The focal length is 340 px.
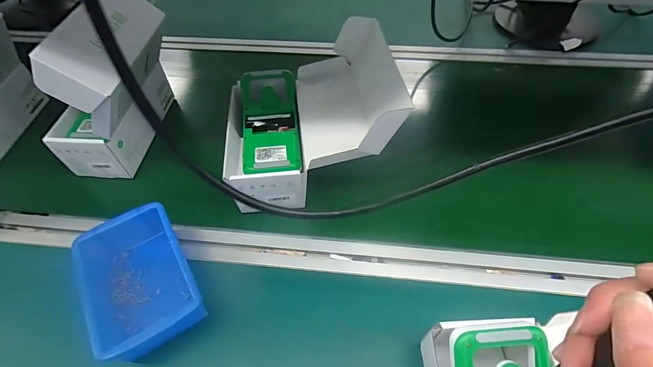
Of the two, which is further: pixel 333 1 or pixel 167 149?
pixel 333 1

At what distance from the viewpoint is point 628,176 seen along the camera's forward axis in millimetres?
898

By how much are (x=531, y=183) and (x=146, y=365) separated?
110.2cm

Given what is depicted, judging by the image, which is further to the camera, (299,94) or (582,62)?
(582,62)

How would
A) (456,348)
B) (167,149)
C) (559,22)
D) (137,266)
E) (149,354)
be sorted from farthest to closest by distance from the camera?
(559,22)
(167,149)
(137,266)
(149,354)
(456,348)

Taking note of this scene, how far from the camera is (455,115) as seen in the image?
77.5cm

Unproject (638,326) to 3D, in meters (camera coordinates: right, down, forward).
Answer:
(0.110, 0.050, 0.120)

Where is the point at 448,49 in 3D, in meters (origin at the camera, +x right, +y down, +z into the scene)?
(0.235, -0.260, 0.662)

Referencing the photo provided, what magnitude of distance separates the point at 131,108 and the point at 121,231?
168mm

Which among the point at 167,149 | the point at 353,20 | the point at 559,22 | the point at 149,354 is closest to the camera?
the point at 149,354

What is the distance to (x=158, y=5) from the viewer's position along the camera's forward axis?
644 millimetres

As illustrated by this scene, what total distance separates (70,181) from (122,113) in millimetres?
391

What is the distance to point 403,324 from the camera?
0.412 meters

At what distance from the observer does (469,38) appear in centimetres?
68.0

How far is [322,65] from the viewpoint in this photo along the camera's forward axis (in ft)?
1.599

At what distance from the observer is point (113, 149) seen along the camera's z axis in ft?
1.399

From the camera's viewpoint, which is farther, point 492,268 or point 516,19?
point 516,19

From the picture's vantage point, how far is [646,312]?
12.0 centimetres

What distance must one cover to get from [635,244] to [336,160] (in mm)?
958

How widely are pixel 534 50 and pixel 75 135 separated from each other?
76.0cm

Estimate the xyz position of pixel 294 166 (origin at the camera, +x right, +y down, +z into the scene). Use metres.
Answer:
(-0.039, -0.021, 0.415)

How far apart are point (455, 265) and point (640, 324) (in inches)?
12.33

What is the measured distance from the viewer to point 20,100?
1.626 feet
